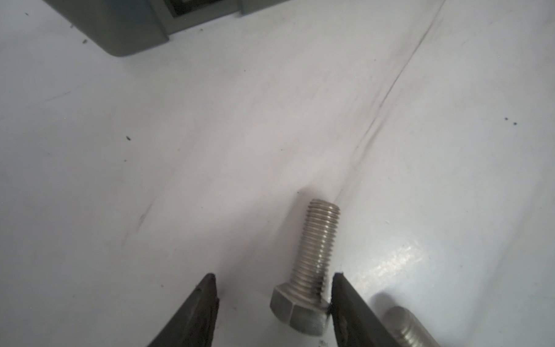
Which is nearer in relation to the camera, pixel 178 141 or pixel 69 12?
pixel 69 12

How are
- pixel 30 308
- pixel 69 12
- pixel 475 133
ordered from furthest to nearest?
pixel 475 133
pixel 30 308
pixel 69 12

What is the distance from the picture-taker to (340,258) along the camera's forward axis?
0.351ft

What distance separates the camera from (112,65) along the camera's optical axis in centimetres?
10.5

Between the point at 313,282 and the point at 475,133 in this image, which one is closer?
the point at 313,282

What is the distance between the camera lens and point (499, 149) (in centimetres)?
11.8

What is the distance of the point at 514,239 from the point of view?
0.114m

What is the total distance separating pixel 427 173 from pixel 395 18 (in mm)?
86

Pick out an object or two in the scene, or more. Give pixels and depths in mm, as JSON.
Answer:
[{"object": "silver hex bolt", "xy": [315, 260], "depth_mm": 91}]

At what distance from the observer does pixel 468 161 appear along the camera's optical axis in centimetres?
11.6

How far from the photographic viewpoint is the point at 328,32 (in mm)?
115

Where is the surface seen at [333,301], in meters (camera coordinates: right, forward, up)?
(0.025, 0.092, -0.052)

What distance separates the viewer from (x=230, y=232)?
4.09 inches

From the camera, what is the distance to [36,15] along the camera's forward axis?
0.342 ft

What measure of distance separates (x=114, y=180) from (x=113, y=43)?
60mm

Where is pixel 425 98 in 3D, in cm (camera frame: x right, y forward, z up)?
(8.4, 11.7, 4.0)

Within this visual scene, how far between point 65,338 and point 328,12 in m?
0.203

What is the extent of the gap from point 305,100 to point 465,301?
0.423ft
